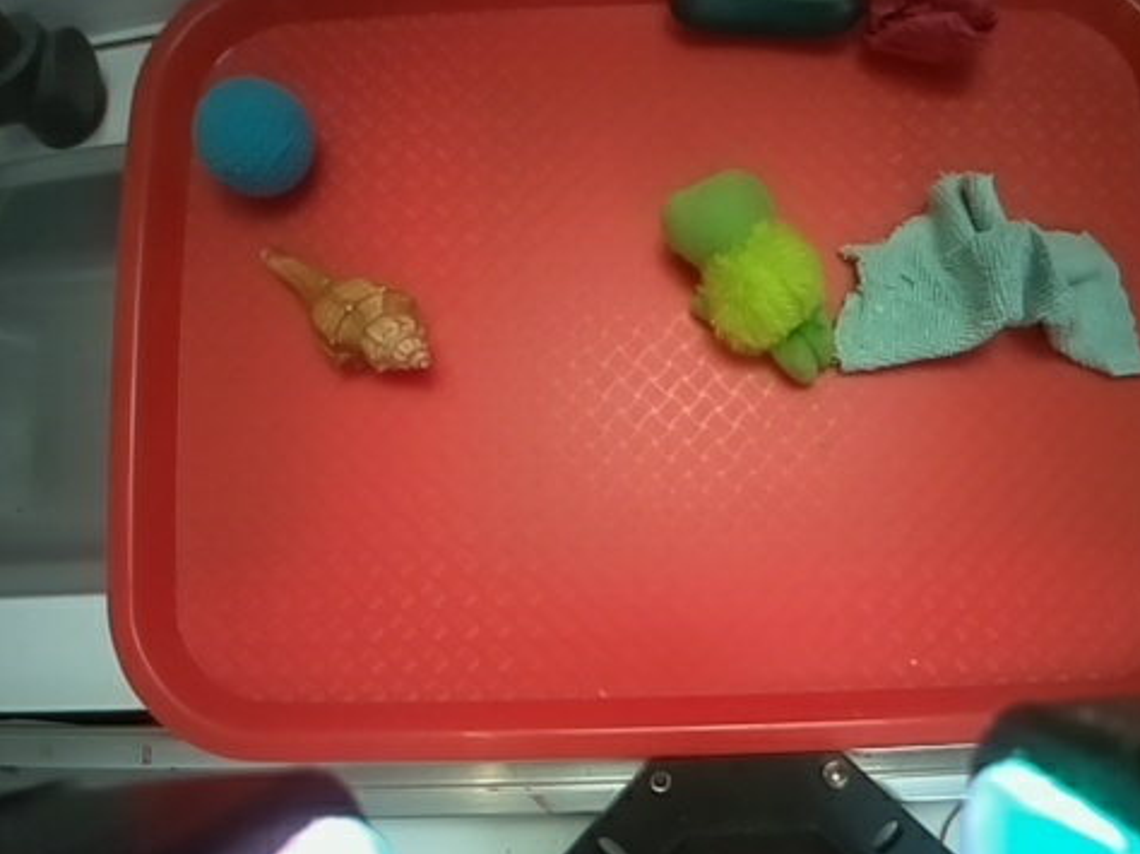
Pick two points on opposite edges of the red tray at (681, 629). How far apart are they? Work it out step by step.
Actual size ≈ 26.2 cm
Edge pixels: (684, 39), (684, 749)
Size in the image = 749 - 39 = 710 px
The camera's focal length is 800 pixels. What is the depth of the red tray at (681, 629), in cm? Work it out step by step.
Distance from the camera = focal length * actual size / size in the image = 800 * 26.2 / 710 = 29.5 cm
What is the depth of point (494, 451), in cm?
28.4
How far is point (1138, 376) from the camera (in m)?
0.29
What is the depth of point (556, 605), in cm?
28.1
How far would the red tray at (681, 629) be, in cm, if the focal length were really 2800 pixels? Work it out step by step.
Distance from the camera = focal length * actual size / size in the image = 2800 * 26.2 / 710 = 103.3 cm
